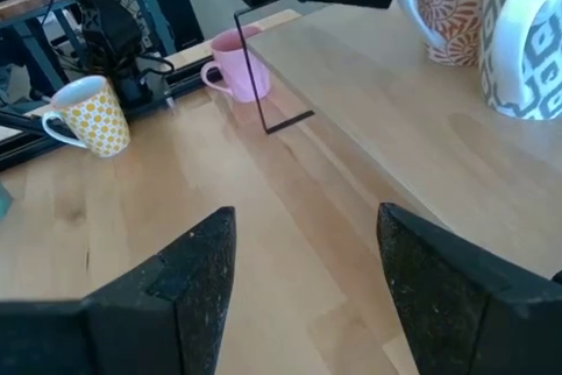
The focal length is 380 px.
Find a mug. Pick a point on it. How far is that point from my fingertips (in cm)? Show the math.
Where the fingertips would meet: at (303, 230), depth ≈ 10.9 cm
Mug: at (85, 105), depth ≈ 54.3 cm
Ahead = object depth − fingertip depth = 54.3 − 10.9 = 43.4 cm
Right of the fingertips ≈ -27.1 cm
Down from the fingertips ≈ -10.5 cm
Total distance = √(ahead² + right² + down²) = √(43.4² + (-27.1)² + (-10.5)²) = 52.2 cm
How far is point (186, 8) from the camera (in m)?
2.644
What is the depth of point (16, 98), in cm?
227.5
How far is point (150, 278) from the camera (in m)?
0.066
